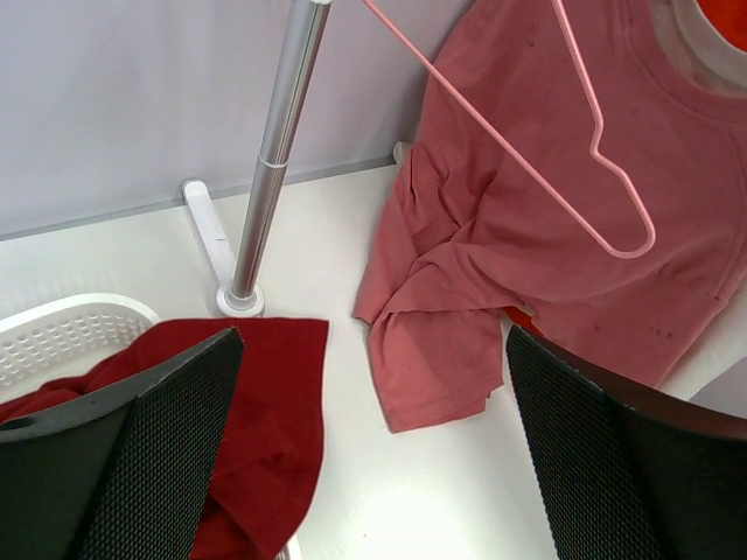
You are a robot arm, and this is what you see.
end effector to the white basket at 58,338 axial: 16.0 centimetres
